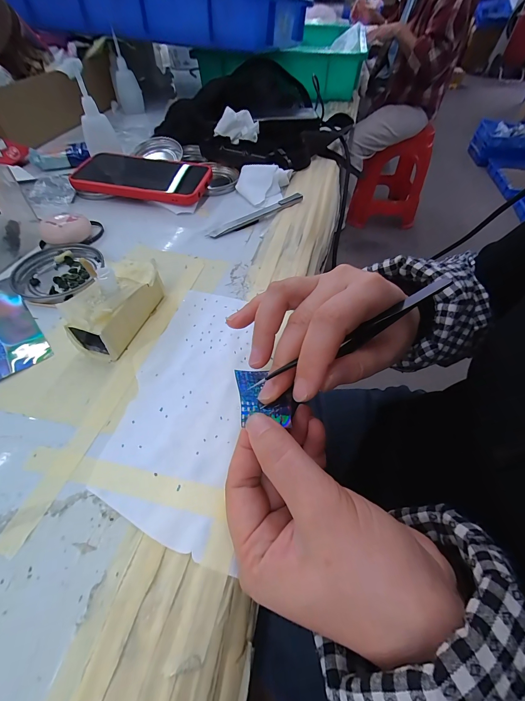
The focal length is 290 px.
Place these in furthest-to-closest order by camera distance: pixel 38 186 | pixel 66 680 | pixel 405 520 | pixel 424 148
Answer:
pixel 424 148, pixel 38 186, pixel 405 520, pixel 66 680

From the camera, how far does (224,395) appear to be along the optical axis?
20.7 cm

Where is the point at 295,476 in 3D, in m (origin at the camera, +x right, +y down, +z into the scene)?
(0.014, 0.053, 0.124)

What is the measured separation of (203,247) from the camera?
0.315 metres

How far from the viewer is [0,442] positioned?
0.186m

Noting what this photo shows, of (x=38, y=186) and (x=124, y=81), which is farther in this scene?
(x=124, y=81)

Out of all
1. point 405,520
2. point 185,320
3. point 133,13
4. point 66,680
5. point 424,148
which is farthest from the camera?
point 424,148

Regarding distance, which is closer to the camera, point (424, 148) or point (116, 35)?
point (116, 35)

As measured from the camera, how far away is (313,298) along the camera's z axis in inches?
6.62

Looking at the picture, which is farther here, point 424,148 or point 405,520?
point 424,148

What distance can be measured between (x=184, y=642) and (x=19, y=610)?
8.1 centimetres

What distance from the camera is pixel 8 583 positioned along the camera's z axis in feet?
0.471

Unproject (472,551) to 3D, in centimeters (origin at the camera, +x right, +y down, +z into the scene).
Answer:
(8.6, 8.2, 11.9)

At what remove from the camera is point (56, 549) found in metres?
0.153

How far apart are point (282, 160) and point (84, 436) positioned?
405 millimetres

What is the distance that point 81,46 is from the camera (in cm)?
62.9

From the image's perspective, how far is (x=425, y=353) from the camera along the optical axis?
22.6 cm

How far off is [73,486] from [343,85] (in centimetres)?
84.7

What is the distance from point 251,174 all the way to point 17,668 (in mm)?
458

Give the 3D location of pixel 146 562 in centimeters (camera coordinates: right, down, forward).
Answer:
(-5.8, 10.6, 14.7)

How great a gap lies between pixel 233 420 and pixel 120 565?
0.093 meters

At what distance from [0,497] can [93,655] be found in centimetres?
9.9

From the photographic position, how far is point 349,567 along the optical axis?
108 mm
